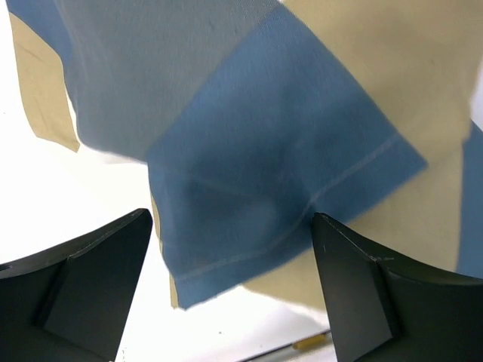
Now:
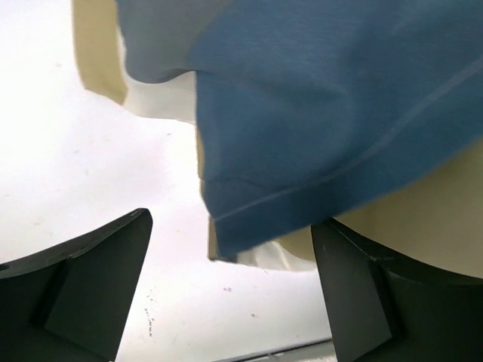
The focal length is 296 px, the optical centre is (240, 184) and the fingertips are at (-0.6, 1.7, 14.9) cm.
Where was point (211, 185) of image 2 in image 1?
[169, 249]
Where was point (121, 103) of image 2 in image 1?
[74, 150]
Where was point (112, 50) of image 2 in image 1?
[61, 104]
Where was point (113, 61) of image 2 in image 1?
[64, 113]
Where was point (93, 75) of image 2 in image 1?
[43, 124]
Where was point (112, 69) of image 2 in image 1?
[63, 119]
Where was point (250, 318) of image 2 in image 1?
[217, 335]
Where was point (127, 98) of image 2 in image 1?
[80, 149]
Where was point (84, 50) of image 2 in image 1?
[33, 101]
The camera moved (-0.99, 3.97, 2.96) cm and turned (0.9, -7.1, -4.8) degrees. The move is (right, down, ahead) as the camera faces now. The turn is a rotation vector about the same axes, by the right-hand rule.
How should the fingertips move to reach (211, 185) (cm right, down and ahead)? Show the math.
Match in image 1: (169, 249)
Lens distortion: small
Without the rotation = (169, 249) rotated by (-0.9, 7.1, 4.8) degrees = (201, 248)
Parallax in y = 248 − 185 = 63 px
Pixels from centre = 248 − 184 = 64 px
Depth = (focal length × move down − pixels from centre × move ahead) / parallax = (296 × 3.97 − 64 × 2.96) / 63 = (1175.12 − 189.44) / 63 = 985.68 / 63 = 15.6 cm
Right of the camera = (x − centre x) × depth / focal length = (211 − 240) × 15.6 / 296 = -1.5 cm
Down from the camera = (y − centre y) × depth / focal length = (185 − 184) × 15.6 / 296 = 0.1 cm
Offset = (right, down, depth) − fingertips = (-1.5, 0.1, 15.6) − (-0.6, 1.7, 14.9) = (-0.9, -1.6, 0.7) cm
Is that point where the fingertips would close? no
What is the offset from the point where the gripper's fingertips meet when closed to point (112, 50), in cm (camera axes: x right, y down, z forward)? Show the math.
Match in image 1: (61, 104)
Lens distortion: small
Without the rotation = (61, 104) rotated by (-0.9, 7.1, 4.8) degrees = (115, 101)
Parallax in y = 101 − 50 = 51 px
Pixels from centre = 101 − 184 = -83 px
Depth = (focal length × move down − pixels from centre × move ahead) / parallax = (296 × 3.97 − (-83) × 2.96) / 51 = (1175.12 − (-245.68)) / 51 = 1420.8 / 51 = 27.9 cm
Right of the camera ≈ -12.4 cm
Down from the camera ≈ -12.9 cm
Offset = (right, down, depth) − fingertips = (-12.4, -12.9, 27.9) − (-0.6, 1.7, 14.9) = (-11.8, -14.6, 13.0) cm
Is that point where the fingertips would close? no
